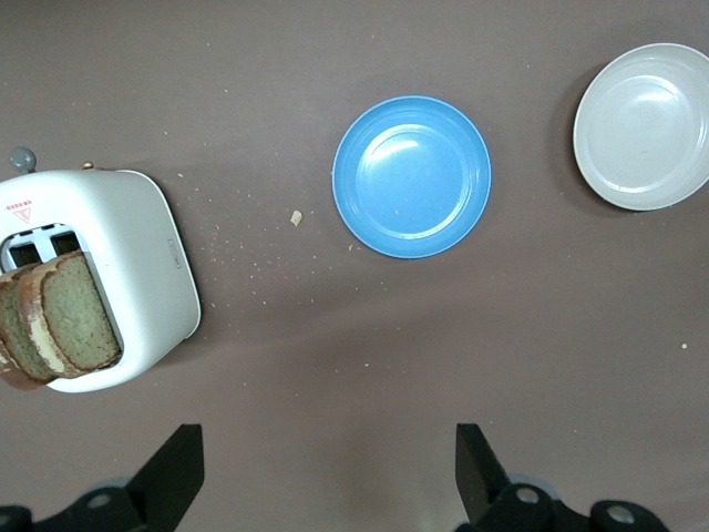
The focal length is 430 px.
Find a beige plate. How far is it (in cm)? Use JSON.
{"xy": [646, 124], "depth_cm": 53.6}
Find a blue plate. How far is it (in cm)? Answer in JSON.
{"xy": [411, 177], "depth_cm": 54.9}
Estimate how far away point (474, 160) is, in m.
0.540
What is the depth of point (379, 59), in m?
0.530
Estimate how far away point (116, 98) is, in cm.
53.2
